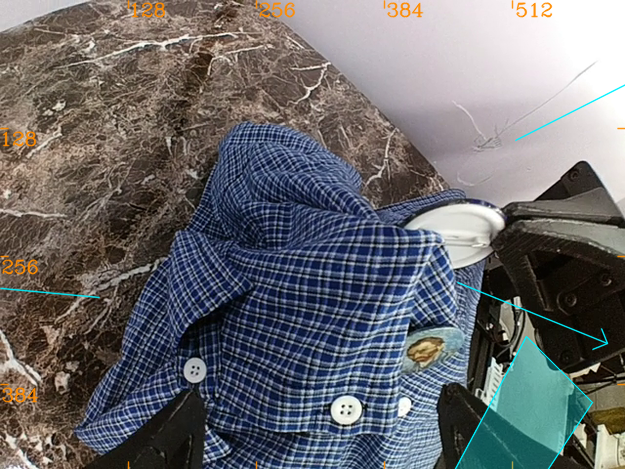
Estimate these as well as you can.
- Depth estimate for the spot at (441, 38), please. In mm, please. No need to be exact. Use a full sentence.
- The distance between the lens and the spot at (441, 38) is 499 mm.
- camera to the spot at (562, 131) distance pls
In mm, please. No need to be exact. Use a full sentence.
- The spot at (562, 131) lies at roughly 478 mm from the camera.
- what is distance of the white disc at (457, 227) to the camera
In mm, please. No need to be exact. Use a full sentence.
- The distance between the camera and the white disc at (457, 227) comes out to 107 mm.
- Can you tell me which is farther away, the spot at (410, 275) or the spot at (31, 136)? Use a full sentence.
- Of the spot at (410, 275) and the spot at (31, 136), the one sitting further away is the spot at (31, 136).
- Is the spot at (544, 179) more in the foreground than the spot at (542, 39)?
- No.
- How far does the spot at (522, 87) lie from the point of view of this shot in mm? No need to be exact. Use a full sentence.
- The depth at the spot at (522, 87) is 476 mm.
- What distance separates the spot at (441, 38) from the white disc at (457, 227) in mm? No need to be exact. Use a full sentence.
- As the crow flies, the spot at (441, 38) to the white disc at (457, 227) is 557 mm.
